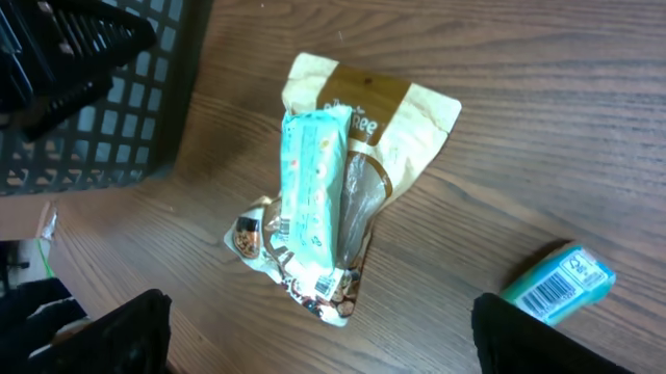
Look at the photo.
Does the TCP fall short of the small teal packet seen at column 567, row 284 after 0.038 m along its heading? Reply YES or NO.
YES
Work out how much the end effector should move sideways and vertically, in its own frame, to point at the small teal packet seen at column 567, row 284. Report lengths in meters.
right by 0.129; down by 0.054
